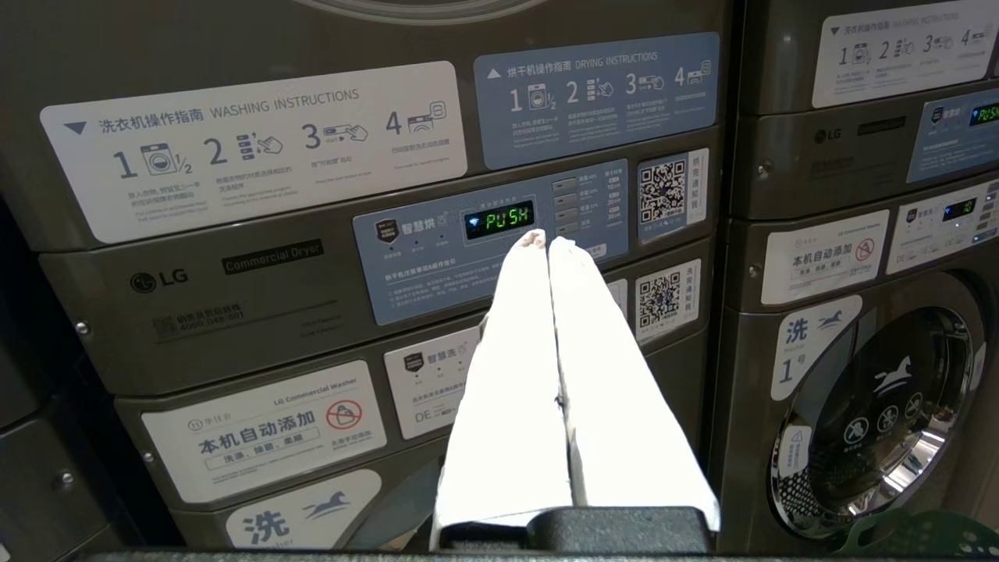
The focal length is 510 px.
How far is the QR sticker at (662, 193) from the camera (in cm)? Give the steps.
Physical size ≈ 6.1 cm
Edge pixels: (662, 163), (663, 217)
Size in the image = √((663 − 662)² + (217 − 163)²) = 54 px
Distance = focal length × physical size / size in the image = 510 × 6.1 / 54 = 57.6 cm
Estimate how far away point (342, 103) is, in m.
0.396
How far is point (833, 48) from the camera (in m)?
0.566
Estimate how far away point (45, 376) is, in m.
0.430
